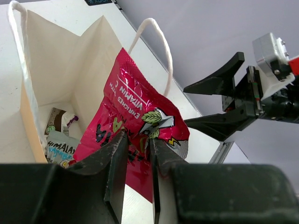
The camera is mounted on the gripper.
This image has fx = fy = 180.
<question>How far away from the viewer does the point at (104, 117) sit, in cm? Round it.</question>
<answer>About 16cm from the camera.</answer>
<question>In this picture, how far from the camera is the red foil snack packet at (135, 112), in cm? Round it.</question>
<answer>13cm.</answer>
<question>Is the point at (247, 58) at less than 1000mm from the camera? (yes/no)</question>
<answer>yes</answer>
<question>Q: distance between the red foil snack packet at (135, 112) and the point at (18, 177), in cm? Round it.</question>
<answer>They're about 10cm apart.</answer>
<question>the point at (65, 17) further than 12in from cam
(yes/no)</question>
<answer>yes</answer>
